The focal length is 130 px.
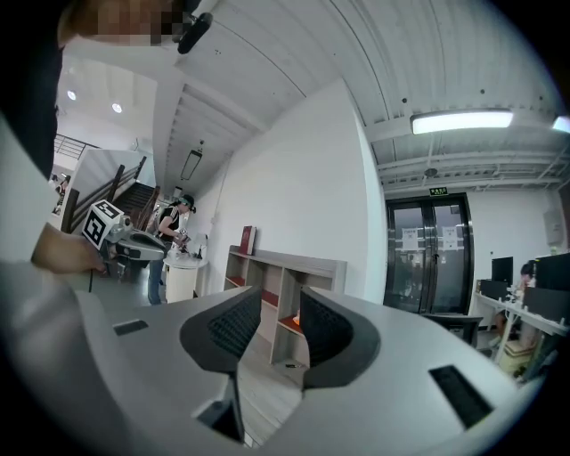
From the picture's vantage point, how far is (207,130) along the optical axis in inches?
66.38

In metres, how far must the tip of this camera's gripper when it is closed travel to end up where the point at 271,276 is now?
0.814

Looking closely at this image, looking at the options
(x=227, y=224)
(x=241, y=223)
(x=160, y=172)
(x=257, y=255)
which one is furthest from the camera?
(x=160, y=172)

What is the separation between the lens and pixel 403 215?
2440 millimetres

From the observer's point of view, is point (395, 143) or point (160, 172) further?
point (160, 172)

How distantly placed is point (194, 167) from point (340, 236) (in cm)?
256.1

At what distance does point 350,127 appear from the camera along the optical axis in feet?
2.267

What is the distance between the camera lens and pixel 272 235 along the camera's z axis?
3.088ft

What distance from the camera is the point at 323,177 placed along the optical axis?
0.753 meters

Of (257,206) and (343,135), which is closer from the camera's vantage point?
(343,135)

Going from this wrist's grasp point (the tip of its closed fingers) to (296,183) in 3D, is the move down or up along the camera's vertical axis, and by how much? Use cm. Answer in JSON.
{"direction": "up", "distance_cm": 33.3}

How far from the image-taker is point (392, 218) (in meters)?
2.591

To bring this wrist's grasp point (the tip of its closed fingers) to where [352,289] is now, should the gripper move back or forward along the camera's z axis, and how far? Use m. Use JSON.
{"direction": "forward", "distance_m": 0.401}

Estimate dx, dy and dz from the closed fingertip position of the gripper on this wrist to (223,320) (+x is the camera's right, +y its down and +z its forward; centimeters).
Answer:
(-2.2, -0.4, -5.0)

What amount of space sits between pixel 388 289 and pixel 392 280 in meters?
0.190

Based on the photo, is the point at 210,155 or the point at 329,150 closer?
the point at 329,150

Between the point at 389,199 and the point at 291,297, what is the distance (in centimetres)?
327.0

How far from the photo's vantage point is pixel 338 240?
60.8 centimetres

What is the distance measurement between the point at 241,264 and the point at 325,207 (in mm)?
850

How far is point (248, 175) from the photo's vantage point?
1.459 meters

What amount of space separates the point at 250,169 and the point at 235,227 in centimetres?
68.3

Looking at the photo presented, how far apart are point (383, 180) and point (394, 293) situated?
2390 millimetres

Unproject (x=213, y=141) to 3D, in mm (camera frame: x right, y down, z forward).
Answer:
(-1147, -1383, 1911)

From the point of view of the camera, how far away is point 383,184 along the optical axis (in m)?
2.436

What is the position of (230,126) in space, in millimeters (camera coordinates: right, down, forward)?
(-751, -1424, 1642)

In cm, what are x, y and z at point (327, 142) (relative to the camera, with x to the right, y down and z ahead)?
(30.4, -53.8, 79.4)

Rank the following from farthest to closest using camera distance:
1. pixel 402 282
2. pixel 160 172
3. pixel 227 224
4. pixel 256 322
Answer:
pixel 160 172 → pixel 402 282 → pixel 227 224 → pixel 256 322
